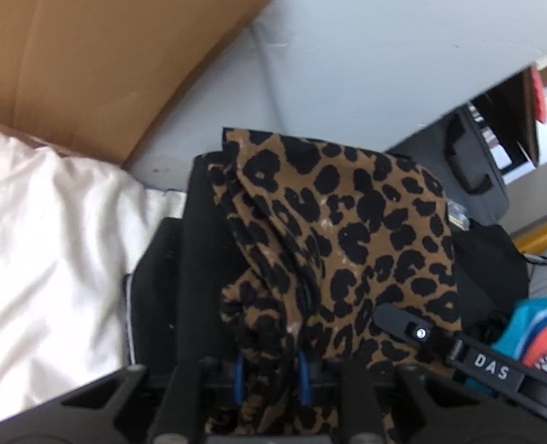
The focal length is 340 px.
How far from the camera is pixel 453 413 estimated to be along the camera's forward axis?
5.9 centimetres

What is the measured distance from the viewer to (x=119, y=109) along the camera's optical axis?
20.1cm

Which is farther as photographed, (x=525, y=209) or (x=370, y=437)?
(x=525, y=209)

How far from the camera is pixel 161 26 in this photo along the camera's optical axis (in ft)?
0.49

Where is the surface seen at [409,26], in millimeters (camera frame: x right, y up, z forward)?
(99, 148, 201)

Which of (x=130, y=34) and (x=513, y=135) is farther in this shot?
(x=513, y=135)

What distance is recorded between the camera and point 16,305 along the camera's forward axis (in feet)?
0.46

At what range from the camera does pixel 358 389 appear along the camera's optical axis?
0.259 ft

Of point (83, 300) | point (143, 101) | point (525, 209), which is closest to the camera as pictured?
point (83, 300)

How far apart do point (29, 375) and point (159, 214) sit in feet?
0.50

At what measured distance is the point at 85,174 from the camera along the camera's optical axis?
209mm

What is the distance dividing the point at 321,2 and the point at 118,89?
0.14 meters

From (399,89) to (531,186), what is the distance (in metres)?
2.06

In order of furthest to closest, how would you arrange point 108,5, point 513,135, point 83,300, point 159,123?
1. point 513,135
2. point 159,123
3. point 83,300
4. point 108,5

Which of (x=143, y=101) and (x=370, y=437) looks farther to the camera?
(x=143, y=101)

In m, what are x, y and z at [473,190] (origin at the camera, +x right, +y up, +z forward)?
(0.385, 0.073, 0.560)

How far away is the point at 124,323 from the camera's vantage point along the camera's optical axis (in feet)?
0.60

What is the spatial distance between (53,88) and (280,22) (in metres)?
0.15

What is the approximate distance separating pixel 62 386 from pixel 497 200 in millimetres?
757

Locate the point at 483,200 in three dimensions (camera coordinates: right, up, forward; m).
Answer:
(0.424, 0.057, 0.577)

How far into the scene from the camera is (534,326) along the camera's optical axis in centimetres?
24.2

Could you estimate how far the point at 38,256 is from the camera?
159 mm

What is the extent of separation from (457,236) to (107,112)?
494 millimetres
